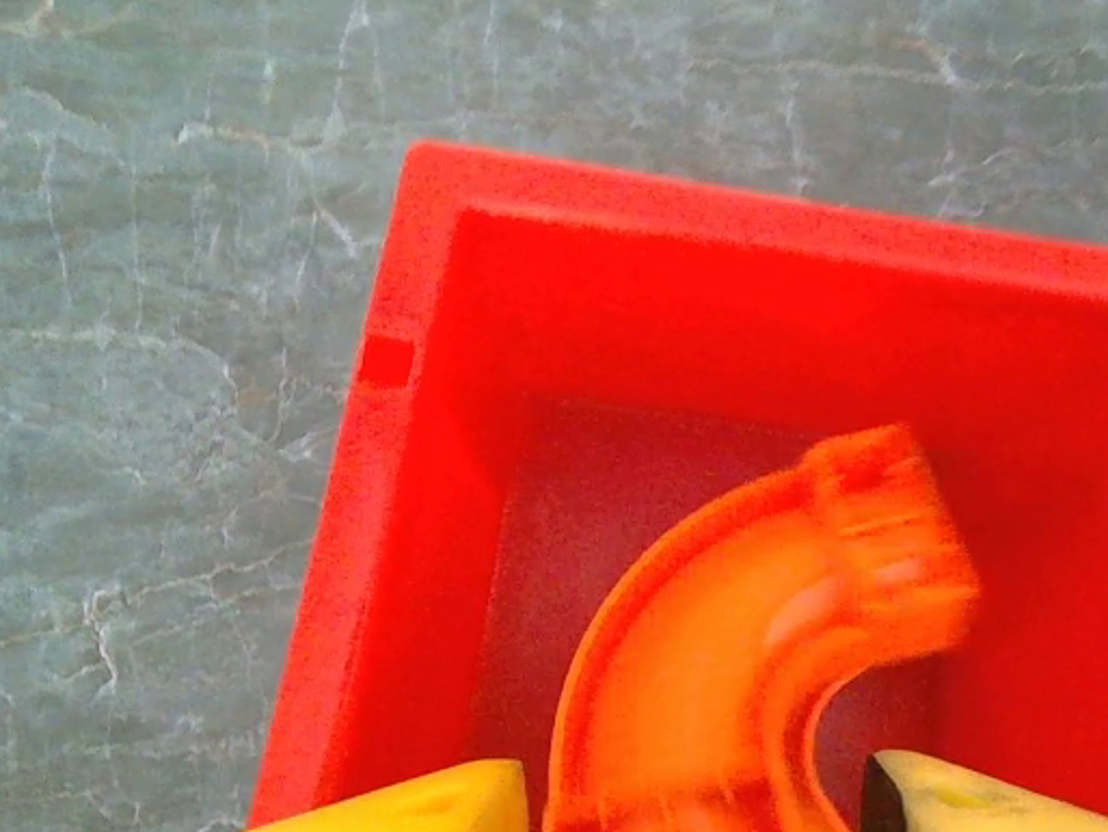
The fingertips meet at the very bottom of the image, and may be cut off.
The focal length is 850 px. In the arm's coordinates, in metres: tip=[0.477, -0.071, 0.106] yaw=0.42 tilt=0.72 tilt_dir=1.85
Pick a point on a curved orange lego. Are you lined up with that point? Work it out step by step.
Curved orange lego: at (739, 679)
Going straight down, the gripper lands at: (658, 775)
Gap right in the picture ≈ 0.013 m
Gap up in the picture ≈ 0.014 m
Picture right, in the arm's axes = (cos(yaw), sin(yaw)) = (cos(0.42), sin(0.42)) = (0.913, 0.408)
Picture up, in the arm's axes = (-sin(yaw), cos(yaw)) = (-0.408, 0.913)
Move = gap right × picture right + gap up × picture up = 0.013 × (0.913, 0.408) + 0.014 × (-0.408, 0.913) = (0.006, 0.018) m
Target = tip + move = (0.477, -0.071) + (0.006, 0.018) = (0.483, -0.053) m
Distance to move = √(0.006² + 0.018²) = 0.019 m
Lined up (within 0.02 m)? 0.019 < 0.02, so yes
